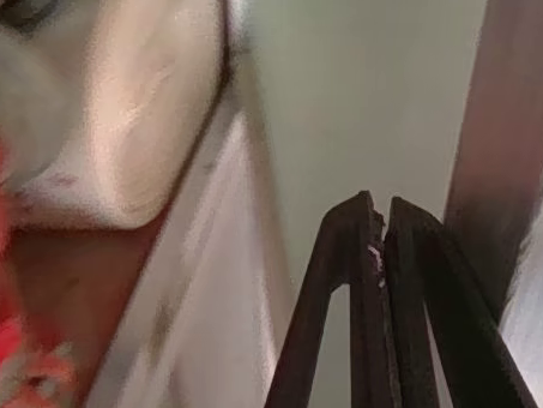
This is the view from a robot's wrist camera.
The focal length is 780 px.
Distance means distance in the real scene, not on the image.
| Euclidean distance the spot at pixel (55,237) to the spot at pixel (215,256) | 5.9 inches |
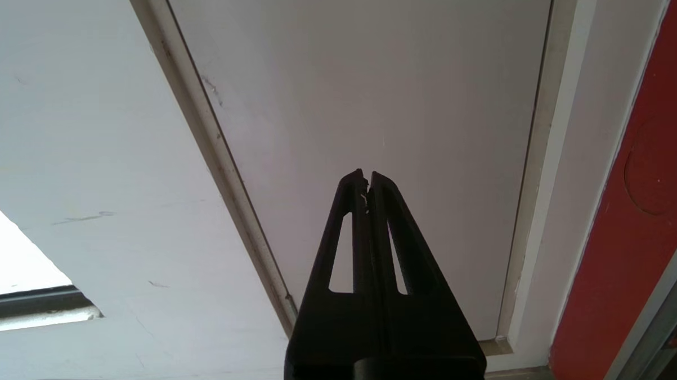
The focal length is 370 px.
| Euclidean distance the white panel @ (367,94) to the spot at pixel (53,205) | 23.1 inches |
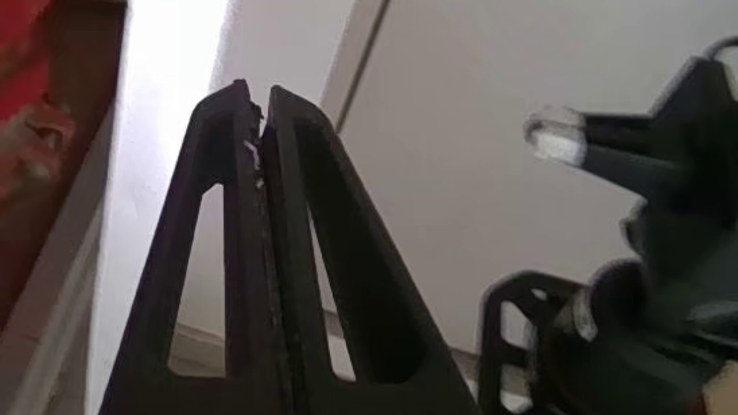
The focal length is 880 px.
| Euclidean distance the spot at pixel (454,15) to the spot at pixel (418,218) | 12.1 inches |
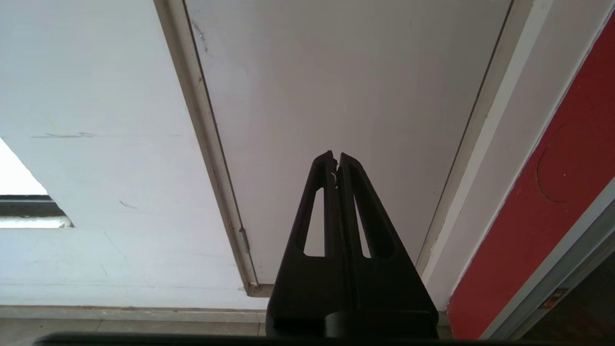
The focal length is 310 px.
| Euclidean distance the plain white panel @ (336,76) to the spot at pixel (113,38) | 14.5 inches |
